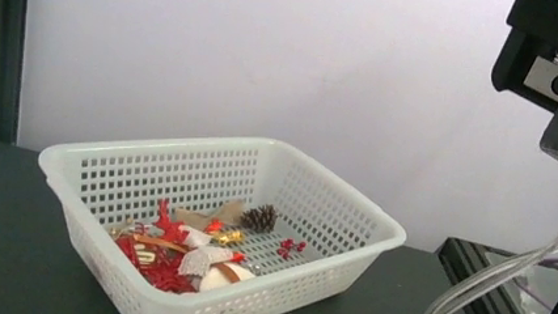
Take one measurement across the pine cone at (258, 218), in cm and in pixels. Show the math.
Real size ≈ 4.8 cm
Opposite edges: (241, 218), (277, 218)
Size in the image = 277 - 241 = 36 px
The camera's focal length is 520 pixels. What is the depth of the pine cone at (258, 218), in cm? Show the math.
Depth = focal length × real size / size in the image = 520 × 4.8 / 36 = 69.3 cm
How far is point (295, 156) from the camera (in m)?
0.725
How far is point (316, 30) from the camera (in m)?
0.730
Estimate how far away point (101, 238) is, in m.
0.422
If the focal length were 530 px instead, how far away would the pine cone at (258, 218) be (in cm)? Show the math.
Depth = focal length × real size / size in the image = 530 × 4.8 / 36 = 70.7 cm
